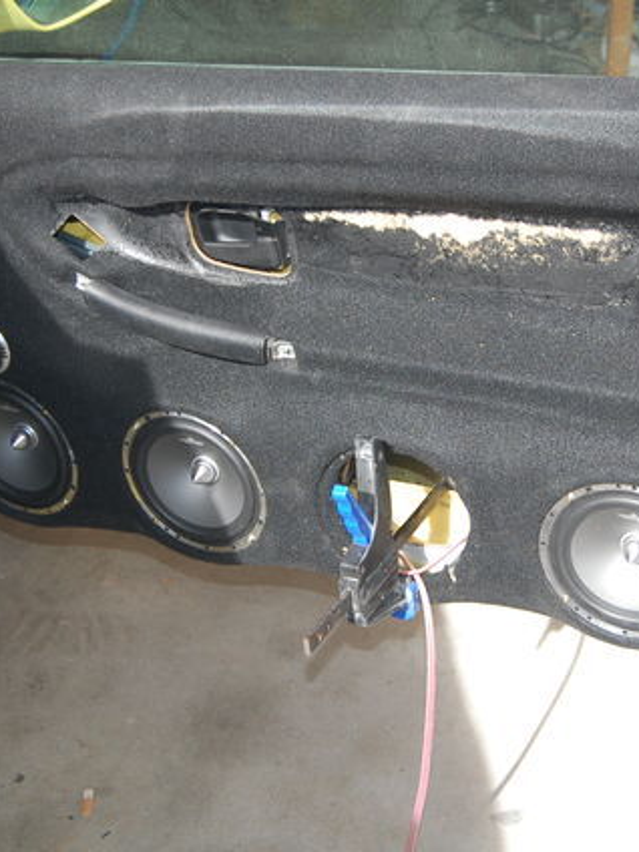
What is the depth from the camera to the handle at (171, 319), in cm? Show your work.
Edges: (74, 287), (294, 360)
Actual size parallel to the image plane ≈ 21.3 cm
Apparent size = √((294 - 74)² + (360 - 287)²) = 232 px
Focal length ≈ 1600 px
Distance from the camera = focal length × actual size / apparent size = 1600 × 21.3 / 232 = 146.9 cm
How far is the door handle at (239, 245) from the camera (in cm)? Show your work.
Edges: (191, 237), (289, 242)
Actual size parallel to the image plane ≈ 8.6 cm
Apparent size = √((289 - 191)² + (242 - 237)²) = 98 px
Distance from the camera = focal length × actual size / apparent size = 1600 × 8.6 / 98 = 140.4 cm
